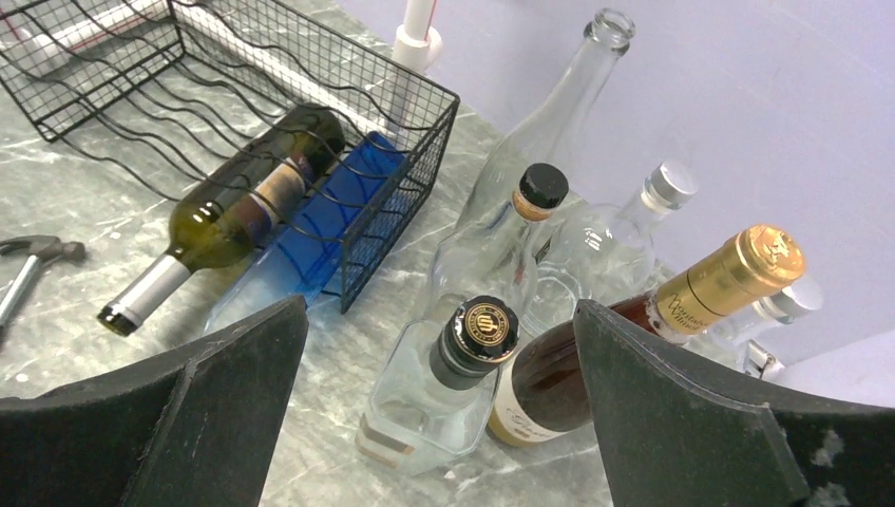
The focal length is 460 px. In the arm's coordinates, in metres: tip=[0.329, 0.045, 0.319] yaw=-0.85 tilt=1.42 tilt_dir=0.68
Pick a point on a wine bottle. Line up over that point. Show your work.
Wine bottle: pixel (225, 217)
Where the gripper would land: (391, 397)
Error right in the image ≈ -0.145 m
Error up in the image ≈ 0.176 m
Image right, in the arm's axes = (cos(yaw), sin(yaw)) = (cos(-0.85), sin(-0.85)) = (0.660, -0.751)
Image up, in the arm's axes = (-sin(yaw), cos(yaw)) = (0.751, 0.660)
Move = error right × image right + error up × image up = -0.145 × (0.660, -0.751) + 0.176 × (0.751, 0.660) = (0.036, 0.225) m
Goal = tip + move = (0.329, 0.045) + (0.036, 0.225) = (0.365, 0.270) m
Distance to move = √(0.036² + 0.225²) = 0.228 m
Lined up to begin with (within 0.02 m)? 0.228 ≥ 0.02, so no
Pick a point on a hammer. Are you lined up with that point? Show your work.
Hammer: pixel (48, 248)
Where the gripper would land: (391, 397)
Error right in the image ≈ -0.301 m
Error up in the image ≈ 0.155 m
Image right, in the arm's axes = (cos(yaw), sin(yaw)) = (cos(-0.85), sin(-0.85)) = (0.660, -0.751)
Image up, in the arm's axes = (-sin(yaw), cos(yaw)) = (0.751, 0.660)
Move = error right × image right + error up × image up = -0.301 × (0.660, -0.751) + 0.155 × (0.751, 0.660) = (-0.082, 0.328) m
Goal = tip + move = (0.329, 0.045) + (-0.082, 0.328) = (0.247, 0.373) m
Distance to move = √((-0.082)² + 0.328²) = 0.338 m
Lined up (within 0.02 m)? 0.338 ≥ 0.02, so no
